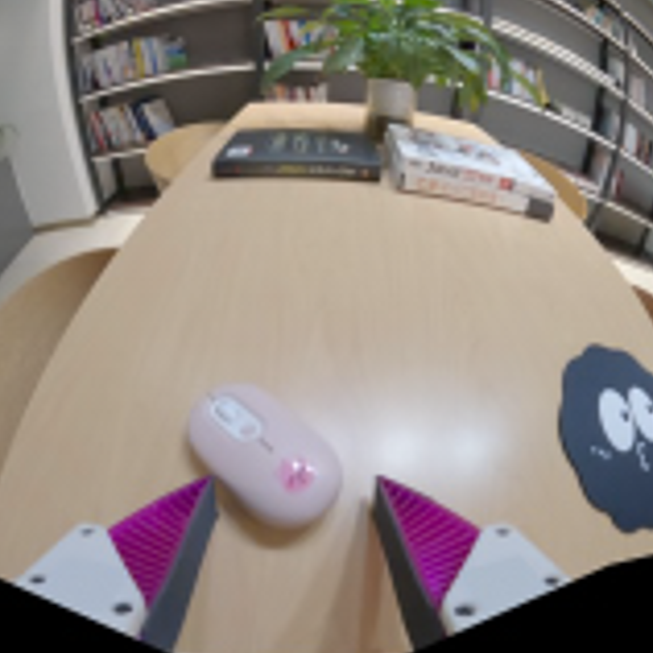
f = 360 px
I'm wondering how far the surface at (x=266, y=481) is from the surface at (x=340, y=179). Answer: 0.435 m
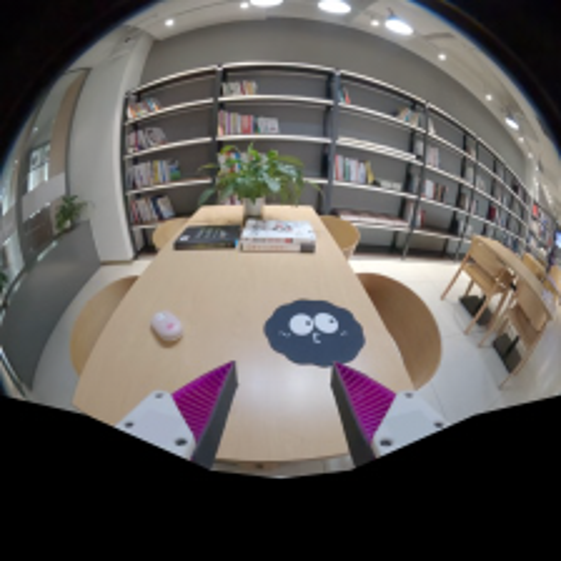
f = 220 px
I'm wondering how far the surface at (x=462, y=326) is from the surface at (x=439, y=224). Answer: 1.738 m
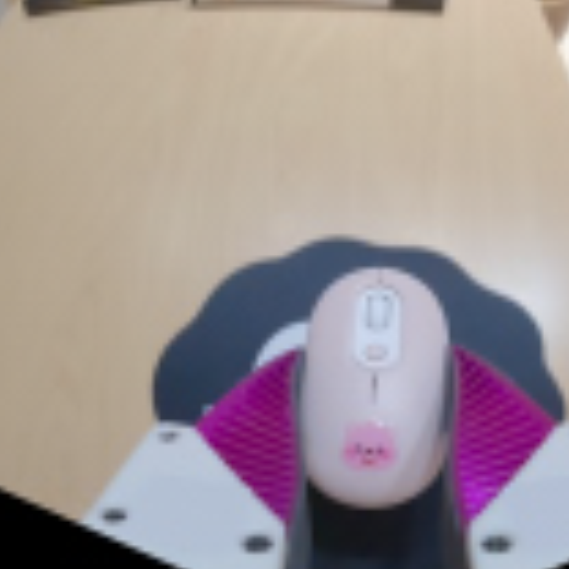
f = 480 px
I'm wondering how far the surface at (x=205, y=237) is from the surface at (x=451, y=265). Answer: 0.157 m
